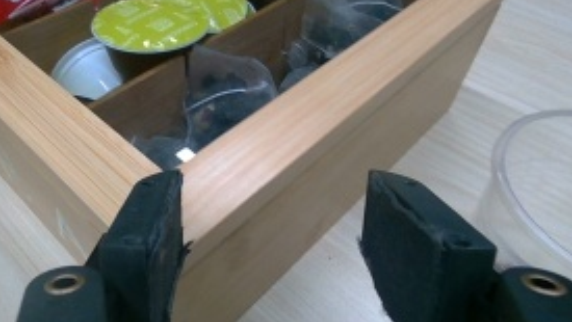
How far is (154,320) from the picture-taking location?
70 millimetres

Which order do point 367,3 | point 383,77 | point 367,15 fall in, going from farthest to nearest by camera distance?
point 367,3
point 367,15
point 383,77

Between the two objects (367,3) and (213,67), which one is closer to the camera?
(213,67)

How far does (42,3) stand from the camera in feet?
0.727

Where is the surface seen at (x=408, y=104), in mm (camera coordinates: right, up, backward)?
(57, 26, -220)

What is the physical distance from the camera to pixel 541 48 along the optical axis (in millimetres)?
367

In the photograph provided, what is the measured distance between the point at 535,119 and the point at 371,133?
0.199ft

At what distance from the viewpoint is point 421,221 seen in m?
0.079

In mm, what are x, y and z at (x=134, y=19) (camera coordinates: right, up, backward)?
(-68, 64, -198)

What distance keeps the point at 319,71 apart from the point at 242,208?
70mm

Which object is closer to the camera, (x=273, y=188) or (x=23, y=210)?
(x=273, y=188)

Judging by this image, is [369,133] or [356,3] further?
[356,3]

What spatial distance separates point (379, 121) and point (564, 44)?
0.257 metres

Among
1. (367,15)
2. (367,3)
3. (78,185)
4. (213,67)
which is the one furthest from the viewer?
(367,3)

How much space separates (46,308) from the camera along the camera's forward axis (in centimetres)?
5.7

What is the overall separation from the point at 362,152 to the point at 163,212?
0.451 ft

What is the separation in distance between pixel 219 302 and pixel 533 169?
12.5 cm

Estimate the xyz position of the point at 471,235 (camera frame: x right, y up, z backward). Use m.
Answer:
(0.029, -0.012, -0.074)

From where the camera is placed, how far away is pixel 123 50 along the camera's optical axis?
18.2cm

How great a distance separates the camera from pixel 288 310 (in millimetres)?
200

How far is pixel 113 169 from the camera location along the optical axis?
0.430 feet

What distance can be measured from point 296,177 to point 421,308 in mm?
83

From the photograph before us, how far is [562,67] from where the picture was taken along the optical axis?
1.153 feet
